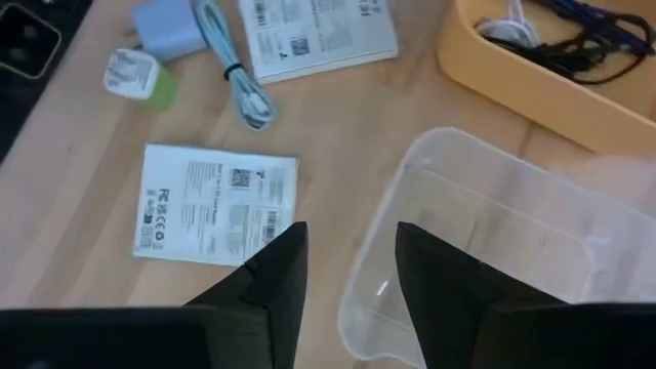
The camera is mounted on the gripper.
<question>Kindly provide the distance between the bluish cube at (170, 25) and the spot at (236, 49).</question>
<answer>4.7 cm.</answer>
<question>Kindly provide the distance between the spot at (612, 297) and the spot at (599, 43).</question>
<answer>20.3 cm.</answer>
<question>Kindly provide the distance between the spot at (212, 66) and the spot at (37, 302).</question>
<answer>21.1 cm.</answer>
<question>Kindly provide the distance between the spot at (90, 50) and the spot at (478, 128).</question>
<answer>30.5 cm.</answer>
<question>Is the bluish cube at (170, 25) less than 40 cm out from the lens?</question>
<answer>Yes.</answer>
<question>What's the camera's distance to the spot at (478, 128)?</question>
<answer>26.7 cm.</answer>
